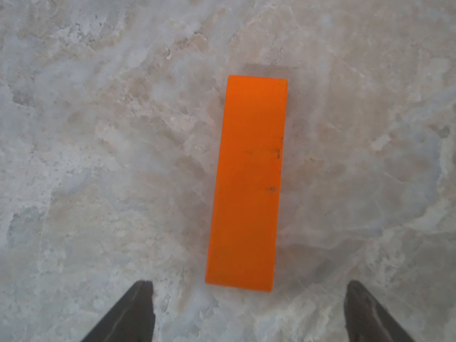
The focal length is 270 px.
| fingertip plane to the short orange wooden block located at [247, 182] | 4.2 cm |
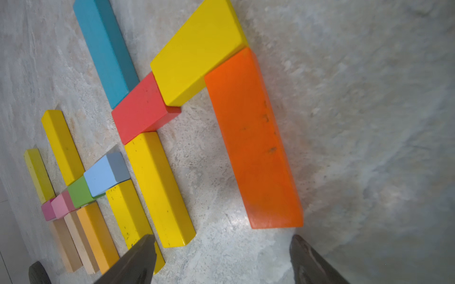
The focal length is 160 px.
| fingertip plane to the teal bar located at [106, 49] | 8.6 cm |
